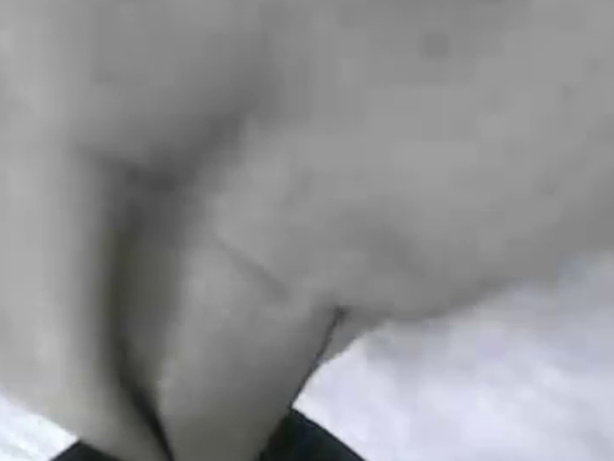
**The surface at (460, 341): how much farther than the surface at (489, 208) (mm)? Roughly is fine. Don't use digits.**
twenty-three millimetres

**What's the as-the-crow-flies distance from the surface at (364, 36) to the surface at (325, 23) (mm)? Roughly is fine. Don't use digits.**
six millimetres

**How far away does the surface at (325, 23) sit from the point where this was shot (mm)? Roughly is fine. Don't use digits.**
one hundred seventeen millimetres

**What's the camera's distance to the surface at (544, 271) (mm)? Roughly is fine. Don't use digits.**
one hundred thirty-six millimetres

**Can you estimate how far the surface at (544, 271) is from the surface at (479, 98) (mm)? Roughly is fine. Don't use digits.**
thirty-five millimetres

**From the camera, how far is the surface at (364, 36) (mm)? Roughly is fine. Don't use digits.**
one hundred seventeen millimetres

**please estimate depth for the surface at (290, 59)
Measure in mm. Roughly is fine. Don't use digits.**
one hundred twenty millimetres

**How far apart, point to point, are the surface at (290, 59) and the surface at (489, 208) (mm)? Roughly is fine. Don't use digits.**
forty millimetres

